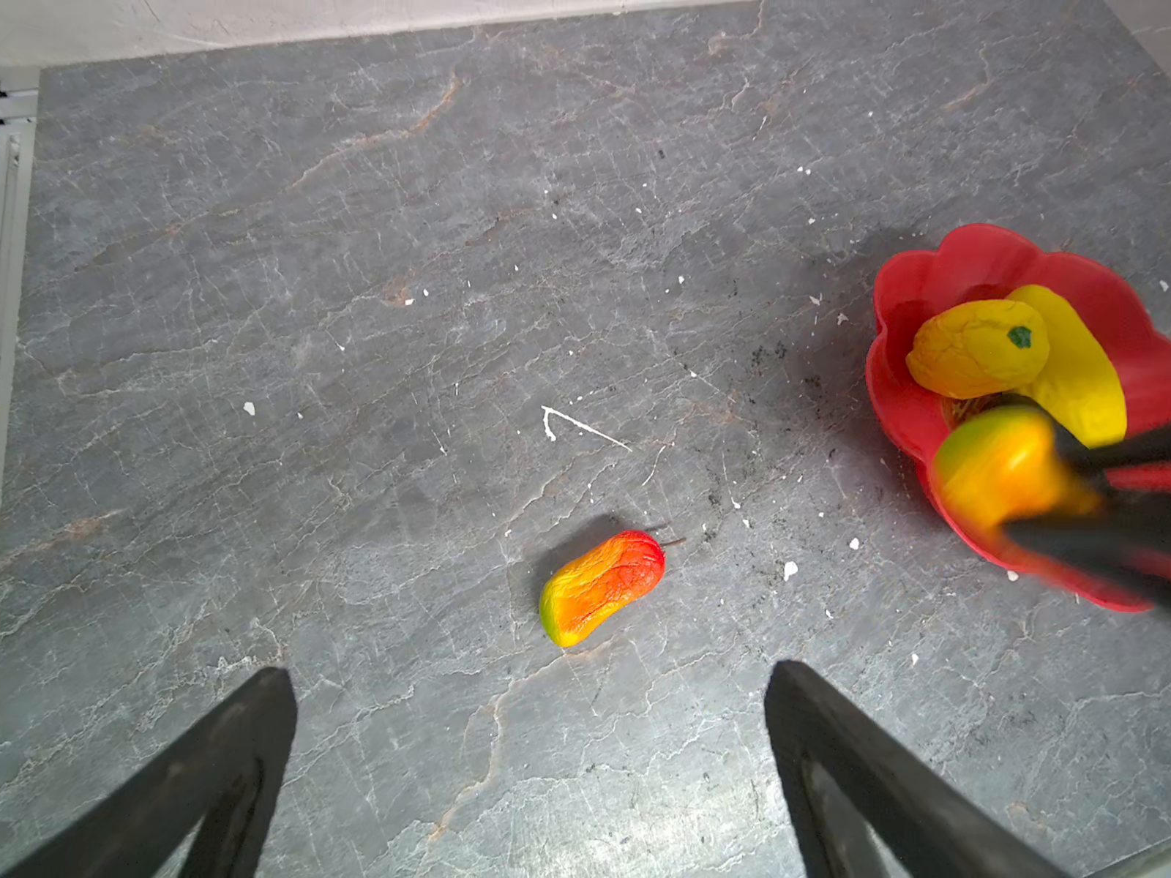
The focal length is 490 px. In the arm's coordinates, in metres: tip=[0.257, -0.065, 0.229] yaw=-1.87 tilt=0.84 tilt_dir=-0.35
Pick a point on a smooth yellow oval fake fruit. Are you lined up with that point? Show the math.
Smooth yellow oval fake fruit: pixel (980, 352)
Going straight down, the gripper lands at: (507, 652)
Error right in the image ≈ 0.307 m
Error up in the image ≈ 0.167 m
Image right, in the arm's axes = (cos(yaw), sin(yaw)) = (cos(-1.87), sin(-1.87)) = (-0.295, -0.956)
Image up, in the arm's axes = (-sin(yaw), cos(yaw)) = (0.956, -0.295)
Move = error right × image right + error up × image up = 0.307 × (-0.295, -0.956) + 0.167 × (0.956, -0.295) = (0.069, -0.343) m
Target = tip + move = (0.257, -0.065) + (0.069, -0.343) = (0.326, -0.408) m
Length of the move = √(0.069² + (-0.343)²) = 0.350 m
Lined up (within 0.02 m)? 0.350 ≥ 0.02, so no
